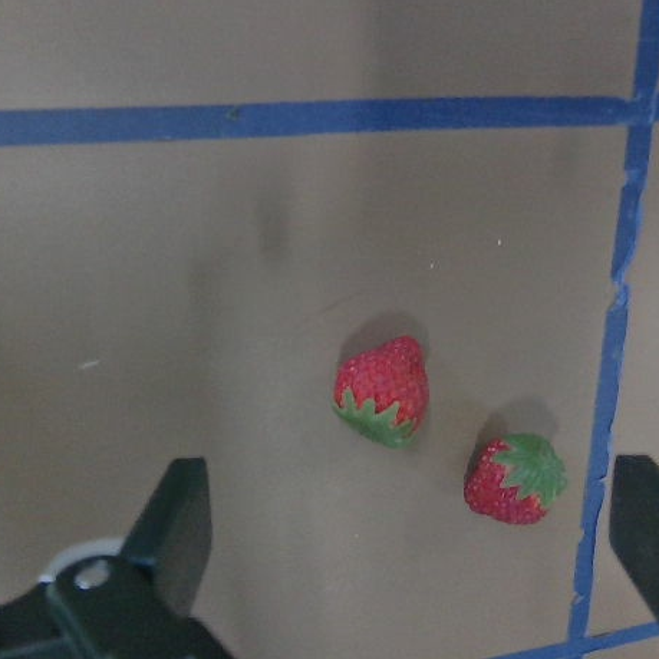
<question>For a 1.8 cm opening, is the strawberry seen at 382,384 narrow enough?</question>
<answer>Nope.</answer>
